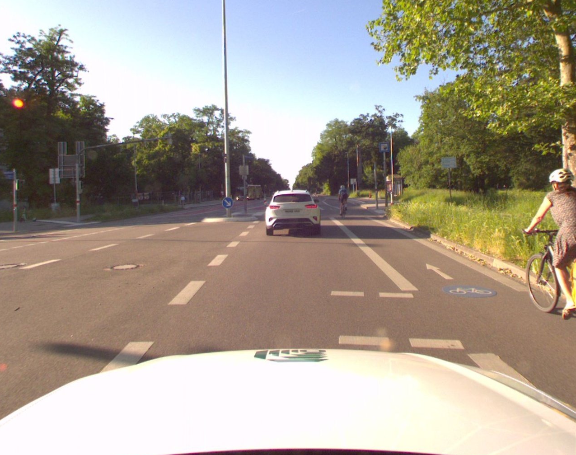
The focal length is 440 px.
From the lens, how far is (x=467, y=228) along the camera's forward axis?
421 inches

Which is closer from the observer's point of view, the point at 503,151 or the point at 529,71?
the point at 529,71

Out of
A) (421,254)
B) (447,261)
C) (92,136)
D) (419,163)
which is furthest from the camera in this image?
(419,163)

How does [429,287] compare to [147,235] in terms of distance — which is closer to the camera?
[429,287]

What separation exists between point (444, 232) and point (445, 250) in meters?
1.94

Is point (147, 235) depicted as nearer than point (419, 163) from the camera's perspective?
Yes

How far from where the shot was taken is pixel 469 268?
8.19 meters

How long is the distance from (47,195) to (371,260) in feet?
127

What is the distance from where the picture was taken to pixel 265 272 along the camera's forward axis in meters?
8.00

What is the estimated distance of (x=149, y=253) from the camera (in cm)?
1076

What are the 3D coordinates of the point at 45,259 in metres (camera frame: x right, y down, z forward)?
(-5.69, 0.71, 10.35)

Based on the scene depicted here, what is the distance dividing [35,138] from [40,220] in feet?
29.0

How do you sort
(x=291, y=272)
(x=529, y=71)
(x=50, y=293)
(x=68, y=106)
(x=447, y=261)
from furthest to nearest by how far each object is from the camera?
(x=68, y=106), (x=529, y=71), (x=447, y=261), (x=291, y=272), (x=50, y=293)

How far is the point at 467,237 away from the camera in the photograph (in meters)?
9.66

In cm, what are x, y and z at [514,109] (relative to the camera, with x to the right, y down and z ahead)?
(484, -250, 919)

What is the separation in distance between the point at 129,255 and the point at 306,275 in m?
4.87

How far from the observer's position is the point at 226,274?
7884 mm

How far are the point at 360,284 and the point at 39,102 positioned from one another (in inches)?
1566

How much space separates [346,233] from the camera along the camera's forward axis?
14.3 m

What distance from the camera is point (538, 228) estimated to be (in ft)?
16.9

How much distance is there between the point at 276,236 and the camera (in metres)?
14.0

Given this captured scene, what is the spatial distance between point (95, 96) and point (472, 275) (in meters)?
56.5

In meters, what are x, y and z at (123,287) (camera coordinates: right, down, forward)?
(-2.60, 0.92, 7.00)
